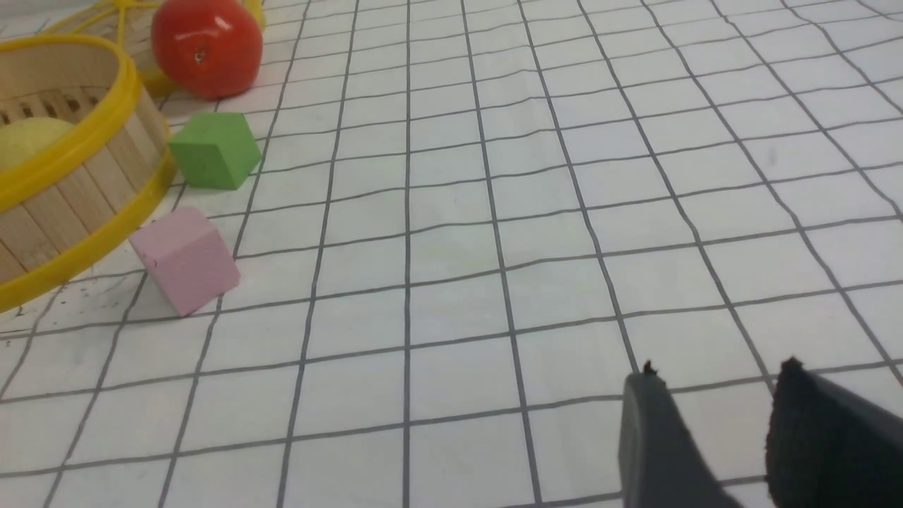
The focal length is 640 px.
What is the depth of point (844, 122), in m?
0.358
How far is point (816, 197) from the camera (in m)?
0.318
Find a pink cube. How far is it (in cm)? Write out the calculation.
Pixel: (180, 248)
Edge pixels: (162, 218), (212, 299)
Size in the image = sqrt((212 - 162)**2 + (299 - 218)**2) = 95 px
True size ~ 4.6 cm
Distance from the camera = focal length * true size / size in the image = 640 * 4.6 / 95 = 31.0 cm
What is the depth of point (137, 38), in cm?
52.6
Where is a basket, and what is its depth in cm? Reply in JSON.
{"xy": [82, 192], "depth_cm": 34.5}
